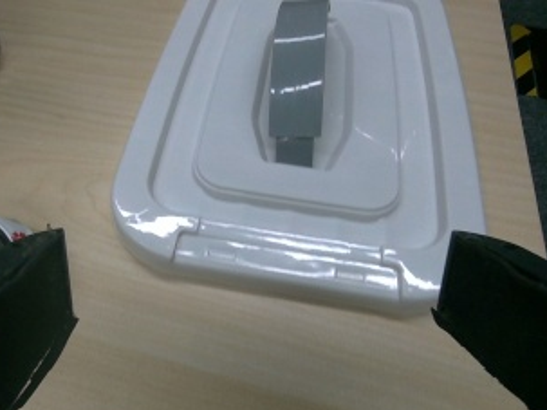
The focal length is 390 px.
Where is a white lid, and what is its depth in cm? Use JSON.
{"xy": [334, 228], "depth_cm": 17.2}
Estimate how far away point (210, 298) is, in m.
0.166
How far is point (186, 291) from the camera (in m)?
0.168
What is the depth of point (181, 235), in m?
0.170
